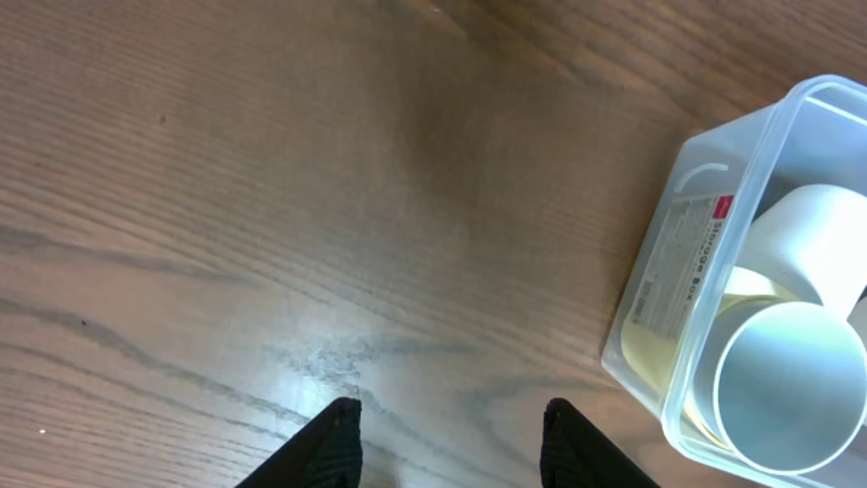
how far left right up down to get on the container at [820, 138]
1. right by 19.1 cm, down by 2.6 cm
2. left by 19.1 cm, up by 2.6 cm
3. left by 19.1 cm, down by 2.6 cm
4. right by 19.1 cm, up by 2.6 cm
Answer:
4
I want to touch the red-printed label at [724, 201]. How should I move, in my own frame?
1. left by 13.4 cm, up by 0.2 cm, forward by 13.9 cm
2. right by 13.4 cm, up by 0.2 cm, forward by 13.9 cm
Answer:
2
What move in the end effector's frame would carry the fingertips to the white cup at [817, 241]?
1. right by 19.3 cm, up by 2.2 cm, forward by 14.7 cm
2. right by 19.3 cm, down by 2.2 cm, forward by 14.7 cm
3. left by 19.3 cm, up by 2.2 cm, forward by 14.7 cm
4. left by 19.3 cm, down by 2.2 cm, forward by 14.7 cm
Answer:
2
